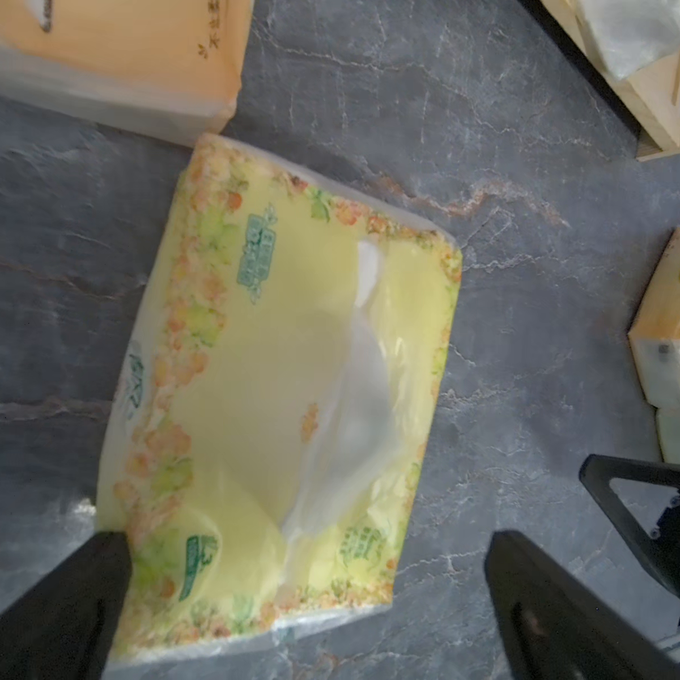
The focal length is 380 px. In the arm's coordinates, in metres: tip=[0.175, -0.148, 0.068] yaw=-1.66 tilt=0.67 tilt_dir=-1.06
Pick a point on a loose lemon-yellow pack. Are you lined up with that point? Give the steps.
Loose lemon-yellow pack: pixel (282, 353)
Going straight down, the gripper lands at: (282, 532)
Error right in the picture ≈ 0.001 m
Error up in the picture ≈ 0.045 m
Picture right, in the arm's axes = (cos(yaw), sin(yaw)) = (cos(-1.66), sin(-1.66)) = (-0.089, -0.996)
Picture up, in the arm's axes = (-sin(yaw), cos(yaw)) = (0.996, -0.089)
Move = error right · picture right + error up · picture up = 0.001 · (-0.089, -0.996) + 0.045 · (0.996, -0.089) = (0.045, -0.005) m
New position = tip + move = (0.175, -0.148) + (0.045, -0.005) = (0.220, -0.153) m
Distance to move = √(0.045² + (-0.005)²) = 0.045 m
Lined up (within 0.02 m)? 0.045 ≥ 0.02, so no
